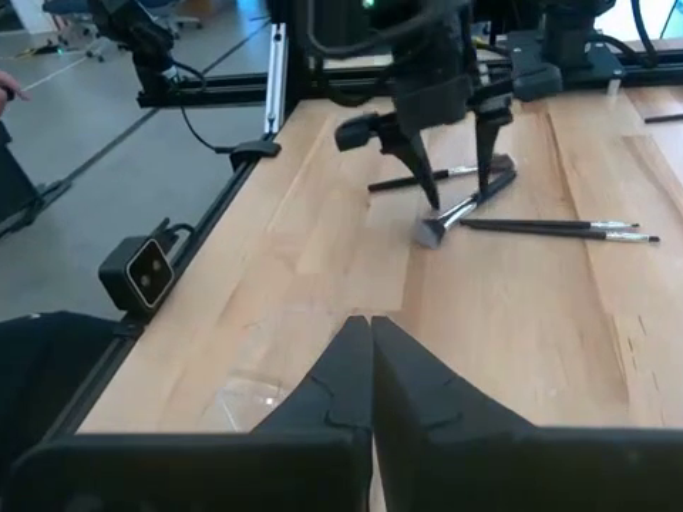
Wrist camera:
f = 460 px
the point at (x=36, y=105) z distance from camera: 346 cm
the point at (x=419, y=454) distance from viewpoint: 7 cm
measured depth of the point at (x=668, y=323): 31 cm
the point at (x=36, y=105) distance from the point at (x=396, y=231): 405 cm
